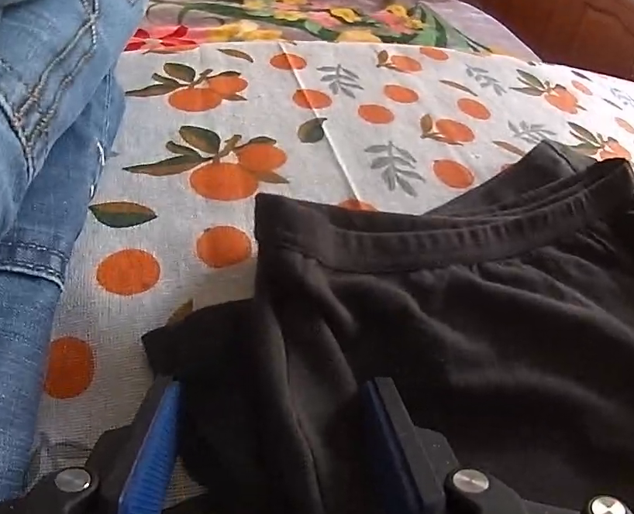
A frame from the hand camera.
pixel column 321, row 48 compared to pixel column 412, row 473, nearer: Pixel column 412, row 473.
deeper of pixel column 359, row 270 and pixel column 428, row 488: Pixel column 359, row 270.
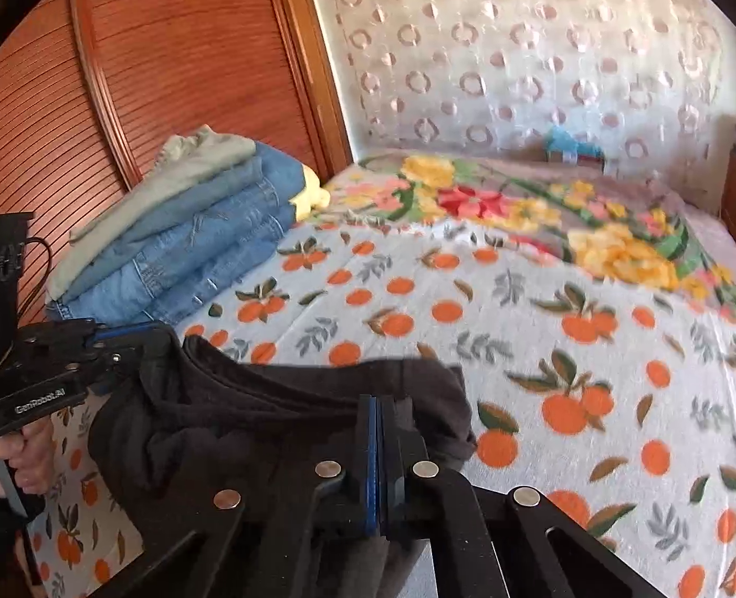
pixel column 491, row 72 compared to pixel column 468, row 265, nearer: Pixel column 468, row 265.
deeper of pixel column 221, row 432 and pixel column 124, row 172: Pixel column 124, row 172.
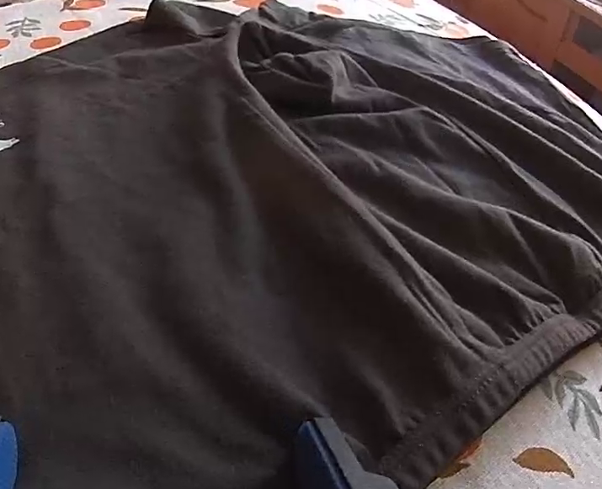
pixel column 12, row 146 compared to pixel column 491, row 390, nearer: Pixel column 491, row 390.
deeper of pixel column 316, row 341 and pixel column 189, row 20: Pixel column 189, row 20.
